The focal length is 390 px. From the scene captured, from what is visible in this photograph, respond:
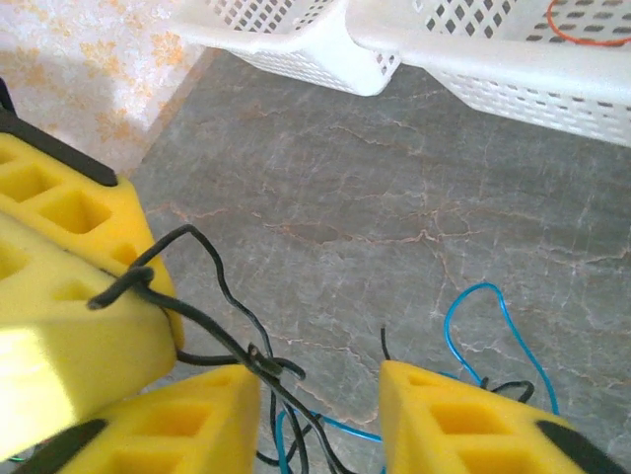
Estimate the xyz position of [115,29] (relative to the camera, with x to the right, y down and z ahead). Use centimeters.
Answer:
(-28.3, -28.4, 53.1)

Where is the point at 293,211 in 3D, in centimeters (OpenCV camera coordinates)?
(-2.2, -1.9, 33.2)

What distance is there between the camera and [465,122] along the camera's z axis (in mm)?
268

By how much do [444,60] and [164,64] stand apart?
21.64 inches

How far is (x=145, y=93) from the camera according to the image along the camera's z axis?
590 millimetres

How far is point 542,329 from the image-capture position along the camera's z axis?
0.194 meters

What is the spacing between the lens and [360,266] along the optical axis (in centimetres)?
27.2

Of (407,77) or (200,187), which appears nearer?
(407,77)

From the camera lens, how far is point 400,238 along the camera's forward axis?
10.29 inches

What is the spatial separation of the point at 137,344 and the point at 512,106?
0.223 meters

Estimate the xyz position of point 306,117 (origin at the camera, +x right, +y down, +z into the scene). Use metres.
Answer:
(-0.013, -0.113, 0.373)

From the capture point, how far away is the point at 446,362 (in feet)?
0.703

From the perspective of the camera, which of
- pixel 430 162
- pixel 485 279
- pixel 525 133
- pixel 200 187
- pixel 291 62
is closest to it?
pixel 485 279

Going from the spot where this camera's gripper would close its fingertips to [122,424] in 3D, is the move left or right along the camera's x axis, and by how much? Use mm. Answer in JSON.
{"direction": "left", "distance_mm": 33}

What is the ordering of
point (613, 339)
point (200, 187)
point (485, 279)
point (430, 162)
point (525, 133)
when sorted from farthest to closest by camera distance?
point (200, 187), point (430, 162), point (525, 133), point (485, 279), point (613, 339)

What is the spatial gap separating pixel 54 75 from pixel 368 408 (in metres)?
0.575

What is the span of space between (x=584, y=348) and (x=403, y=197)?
13.9 cm

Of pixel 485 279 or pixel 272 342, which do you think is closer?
pixel 485 279

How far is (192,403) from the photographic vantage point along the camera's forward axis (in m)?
0.071

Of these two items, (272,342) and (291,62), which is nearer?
(272,342)

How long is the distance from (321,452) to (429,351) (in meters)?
0.091

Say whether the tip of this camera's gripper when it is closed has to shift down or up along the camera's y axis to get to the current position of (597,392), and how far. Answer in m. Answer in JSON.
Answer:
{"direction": "down", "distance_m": 0.036}

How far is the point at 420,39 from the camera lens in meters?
0.172

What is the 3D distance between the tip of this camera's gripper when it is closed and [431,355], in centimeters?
14.6

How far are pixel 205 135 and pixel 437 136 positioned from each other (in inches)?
11.96

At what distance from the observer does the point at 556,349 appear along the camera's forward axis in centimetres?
18.8

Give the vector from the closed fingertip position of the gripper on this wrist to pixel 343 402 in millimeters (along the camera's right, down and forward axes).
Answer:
(15, 70, 146)
